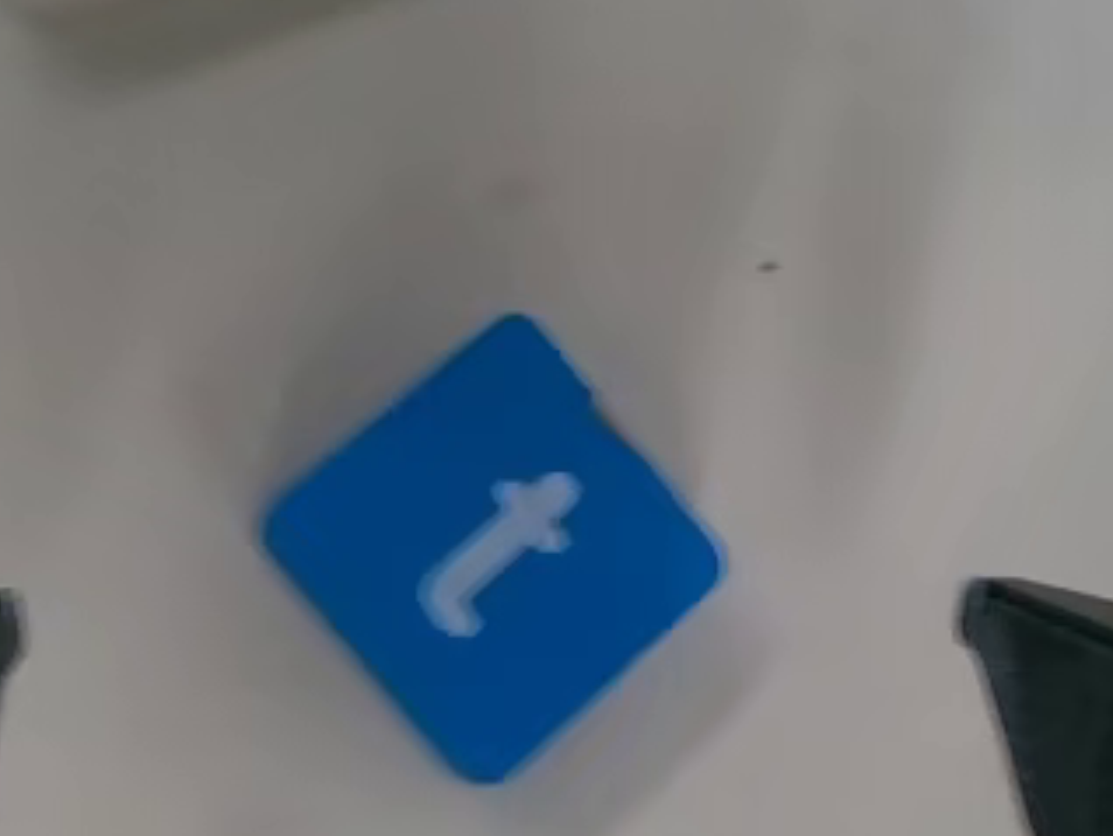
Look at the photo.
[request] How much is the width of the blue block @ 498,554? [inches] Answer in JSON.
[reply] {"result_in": 1.3}
